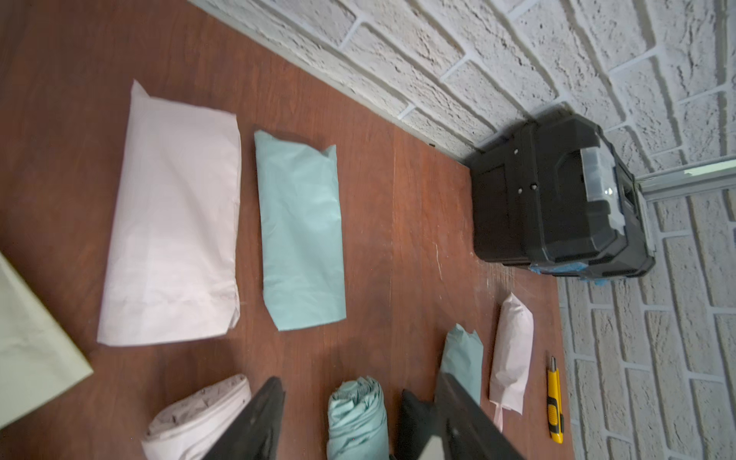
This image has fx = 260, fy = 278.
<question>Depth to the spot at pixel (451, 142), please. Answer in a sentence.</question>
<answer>The spot at pixel (451, 142) lies at roughly 46.7 centimetres from the camera.</answer>
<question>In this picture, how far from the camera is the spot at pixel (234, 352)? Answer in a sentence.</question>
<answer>The spot at pixel (234, 352) is at a depth of 22.6 centimetres.</answer>
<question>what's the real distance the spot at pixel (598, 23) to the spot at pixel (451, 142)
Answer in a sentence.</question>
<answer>The Euclidean distance from the spot at pixel (598, 23) to the spot at pixel (451, 142) measures 21.8 centimetres.</answer>
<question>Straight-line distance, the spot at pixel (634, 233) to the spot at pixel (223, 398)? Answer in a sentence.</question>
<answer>A straight line from the spot at pixel (634, 233) to the spot at pixel (223, 398) would be 61.5 centimetres long.</answer>
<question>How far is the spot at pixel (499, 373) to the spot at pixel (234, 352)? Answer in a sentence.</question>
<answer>The straight-line distance between the spot at pixel (499, 373) and the spot at pixel (234, 352) is 40.5 centimetres.</answer>
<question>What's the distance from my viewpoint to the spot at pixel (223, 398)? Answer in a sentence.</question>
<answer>The spot at pixel (223, 398) lies at roughly 18.4 centimetres from the camera.</answer>
